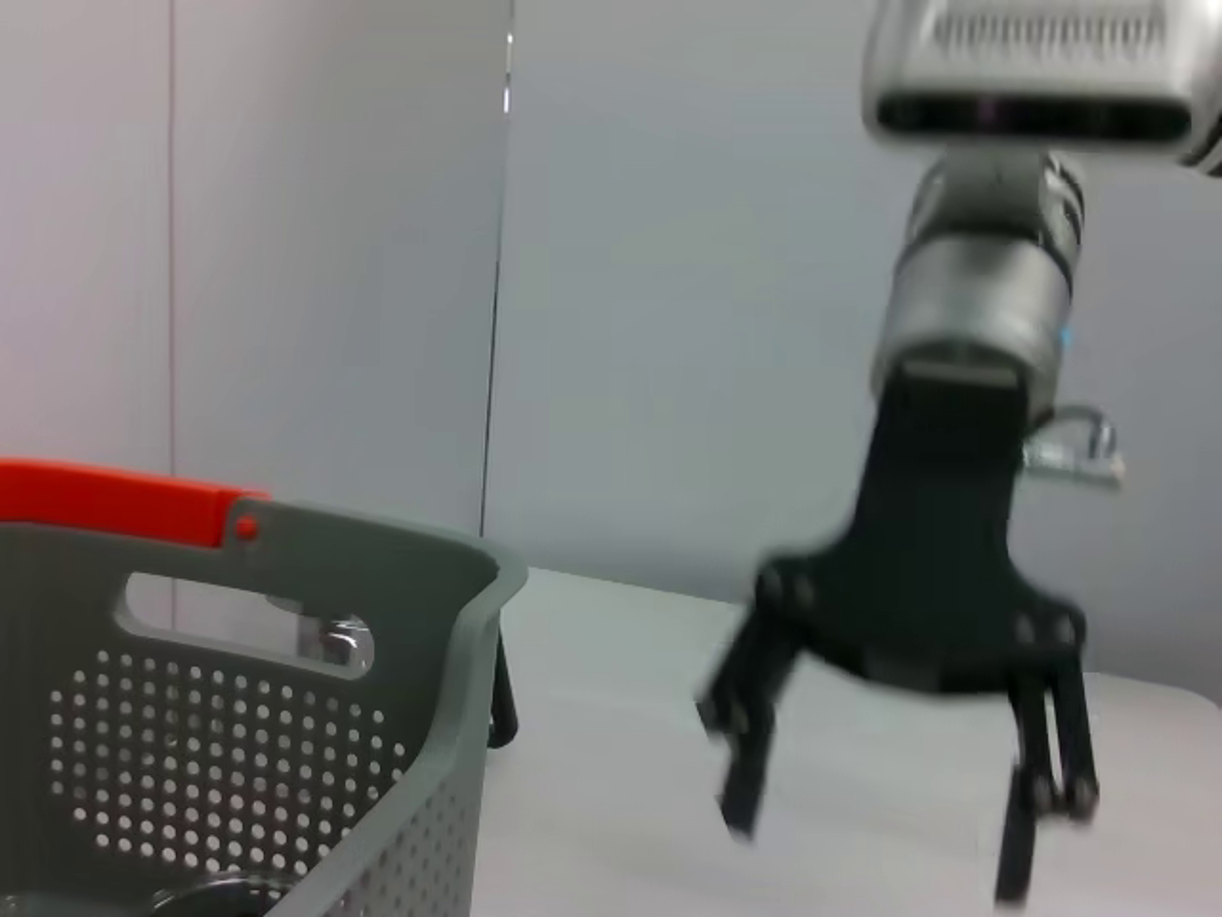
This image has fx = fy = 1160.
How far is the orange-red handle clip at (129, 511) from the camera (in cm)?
43.5
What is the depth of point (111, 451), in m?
0.575
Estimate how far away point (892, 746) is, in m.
0.695
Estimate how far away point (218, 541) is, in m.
0.440
